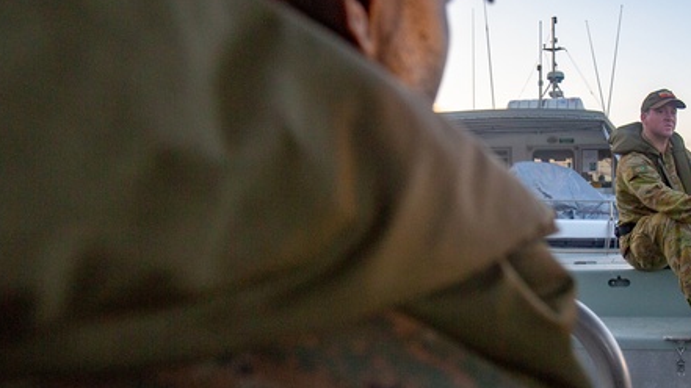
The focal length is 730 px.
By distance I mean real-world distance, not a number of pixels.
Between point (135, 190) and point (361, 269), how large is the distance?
109 millimetres

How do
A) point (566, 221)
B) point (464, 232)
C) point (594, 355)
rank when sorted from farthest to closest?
1. point (566, 221)
2. point (594, 355)
3. point (464, 232)

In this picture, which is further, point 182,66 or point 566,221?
point 566,221

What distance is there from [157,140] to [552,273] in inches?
10.6

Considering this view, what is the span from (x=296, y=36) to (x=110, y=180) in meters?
0.11

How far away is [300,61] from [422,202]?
0.09 m

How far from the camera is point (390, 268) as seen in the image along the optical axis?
375mm

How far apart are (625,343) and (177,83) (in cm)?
321

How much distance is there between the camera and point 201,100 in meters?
0.34

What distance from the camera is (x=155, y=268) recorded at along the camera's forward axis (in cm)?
33

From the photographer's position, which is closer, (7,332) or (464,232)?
(7,332)

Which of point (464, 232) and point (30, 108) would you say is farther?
point (464, 232)

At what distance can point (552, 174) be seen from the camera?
22.3 ft

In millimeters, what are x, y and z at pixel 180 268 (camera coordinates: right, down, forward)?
(-66, 31, 332)

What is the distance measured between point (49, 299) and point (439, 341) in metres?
0.23

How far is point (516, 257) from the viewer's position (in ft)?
1.53

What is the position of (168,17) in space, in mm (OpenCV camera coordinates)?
(-74, -77, 346)

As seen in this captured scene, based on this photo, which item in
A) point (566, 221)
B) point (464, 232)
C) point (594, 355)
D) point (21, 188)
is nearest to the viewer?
point (21, 188)

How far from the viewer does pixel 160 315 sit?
13.8 inches

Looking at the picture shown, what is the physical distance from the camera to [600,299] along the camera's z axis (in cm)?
391

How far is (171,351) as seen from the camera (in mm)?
359

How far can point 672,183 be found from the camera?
3848 mm

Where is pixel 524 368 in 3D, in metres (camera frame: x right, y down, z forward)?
(0.12, 0.12, 0.47)
